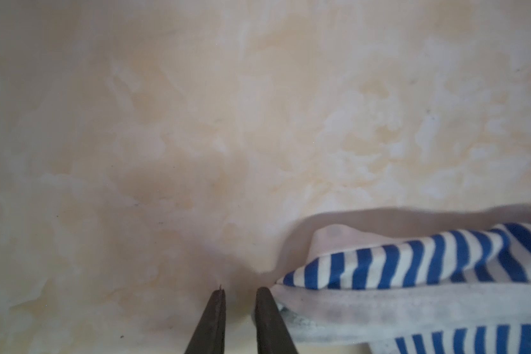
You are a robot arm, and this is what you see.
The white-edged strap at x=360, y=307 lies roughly 0.052 metres from the fingertips.
